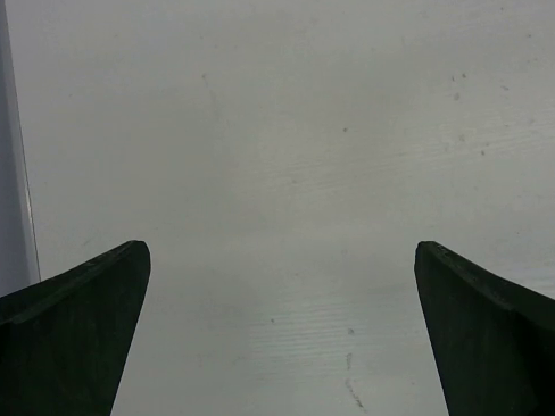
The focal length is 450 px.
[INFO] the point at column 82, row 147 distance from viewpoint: 39.0 cm
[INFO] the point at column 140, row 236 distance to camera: 37.8 cm
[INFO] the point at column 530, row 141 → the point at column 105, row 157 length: 33.6 cm
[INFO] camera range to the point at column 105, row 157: 38.5 cm
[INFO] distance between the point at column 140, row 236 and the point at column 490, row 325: 32.8 cm
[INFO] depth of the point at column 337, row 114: 33.7 cm
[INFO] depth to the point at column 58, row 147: 39.6 cm
